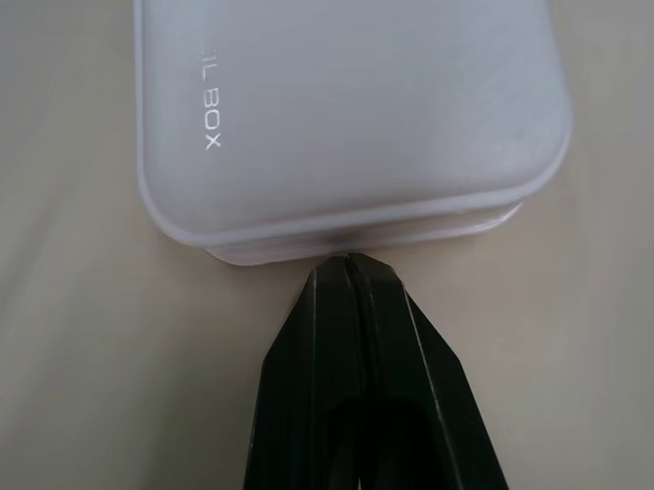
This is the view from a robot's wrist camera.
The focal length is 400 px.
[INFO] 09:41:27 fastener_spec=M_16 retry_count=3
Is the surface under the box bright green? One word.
Beige
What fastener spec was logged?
M_16
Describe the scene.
A pale, translucent-looking box with rounded corners and white lettering on its lid sits on a plain beige surface. A dark gripper reaches in from the bottom of the view, with its tips close to the box. The image is slightly blurry and dimly lit.
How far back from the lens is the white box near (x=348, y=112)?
About 86 millimetres
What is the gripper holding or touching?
The gripper's closed tips are at the near edge of a pale plastic box, but it doesn't appear to be holding anything.
